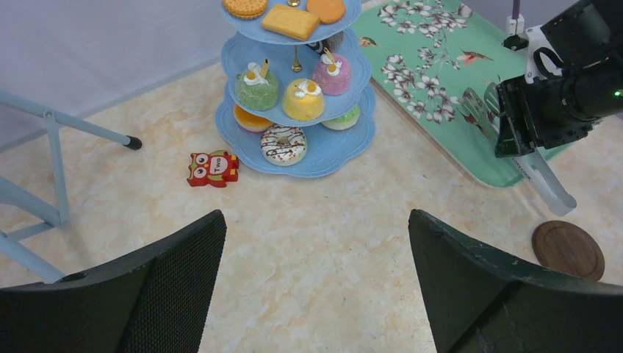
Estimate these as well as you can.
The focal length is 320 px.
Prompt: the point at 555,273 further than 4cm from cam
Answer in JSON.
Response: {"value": true}

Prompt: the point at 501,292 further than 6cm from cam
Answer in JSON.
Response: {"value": true}

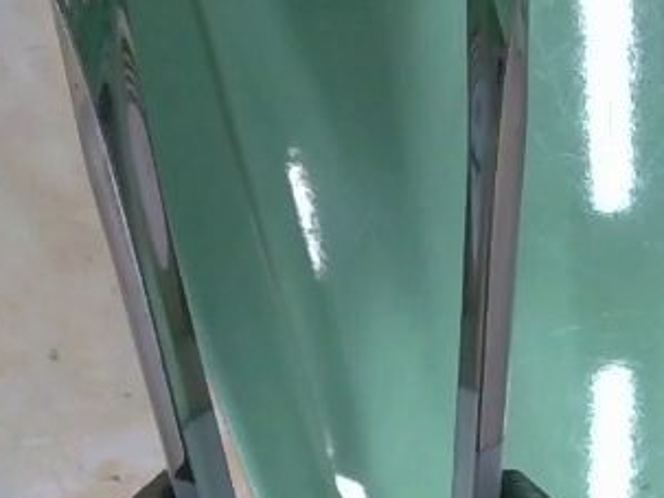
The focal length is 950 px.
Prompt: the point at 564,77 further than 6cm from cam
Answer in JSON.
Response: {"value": true}

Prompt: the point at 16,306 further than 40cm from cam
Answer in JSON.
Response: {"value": false}

